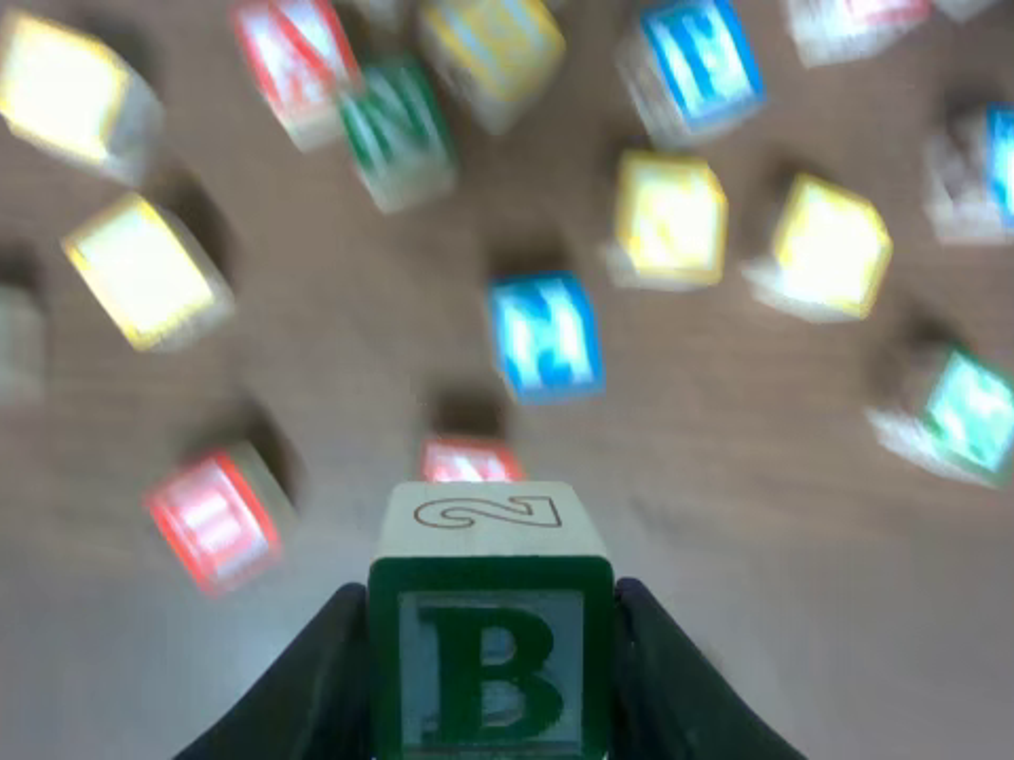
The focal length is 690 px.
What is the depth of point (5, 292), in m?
0.221
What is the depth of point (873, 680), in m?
0.265
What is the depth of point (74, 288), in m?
0.238
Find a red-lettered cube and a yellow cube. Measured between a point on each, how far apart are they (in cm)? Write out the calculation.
Red-lettered cube: pixel (224, 516), depth ≈ 21.5 cm
Yellow cube: pixel (64, 91), depth ≈ 20.7 cm
Difference across the image ≈ 13.8 cm
Depth difference = 21.5 - 20.7 = 0.8 cm
Straight-line distance = √(difference across the image² + depth difference²) = √(13.8² + 0.8²) = 13.8 cm
